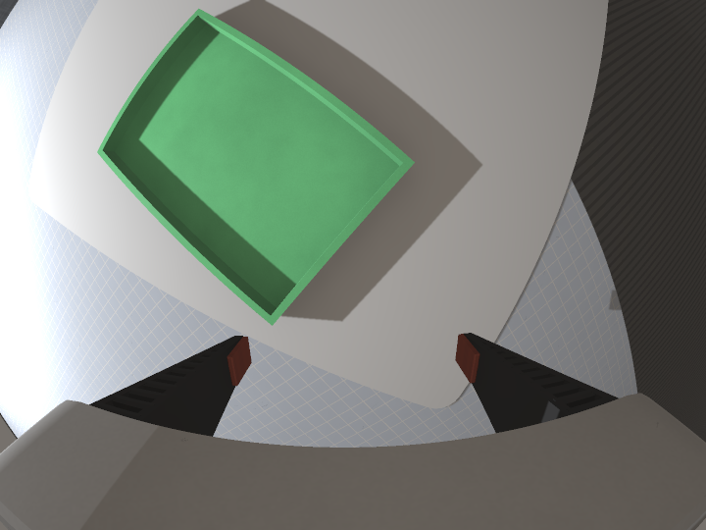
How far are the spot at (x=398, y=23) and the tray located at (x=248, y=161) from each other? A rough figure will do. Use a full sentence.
The 3D distance between the spot at (x=398, y=23) and the tray located at (x=248, y=161) comes to 14 cm.
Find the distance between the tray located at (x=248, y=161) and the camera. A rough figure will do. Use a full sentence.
In camera coordinates, the tray located at (x=248, y=161) has a depth of 18 cm.
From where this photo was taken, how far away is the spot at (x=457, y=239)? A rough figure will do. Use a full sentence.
The photo places the spot at (x=457, y=239) at a depth of 19 cm.
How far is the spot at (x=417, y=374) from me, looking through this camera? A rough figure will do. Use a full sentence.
Seen from the camera, the spot at (x=417, y=374) lies at a depth of 21 cm.
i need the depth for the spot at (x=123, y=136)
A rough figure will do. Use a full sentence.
Looking through the camera, the spot at (x=123, y=136) is about 17 cm away.
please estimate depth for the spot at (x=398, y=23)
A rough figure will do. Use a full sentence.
From the look of it, the spot at (x=398, y=23) is 16 cm from the camera.
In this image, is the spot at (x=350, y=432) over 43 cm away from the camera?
no
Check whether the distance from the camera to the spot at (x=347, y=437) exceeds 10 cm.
yes
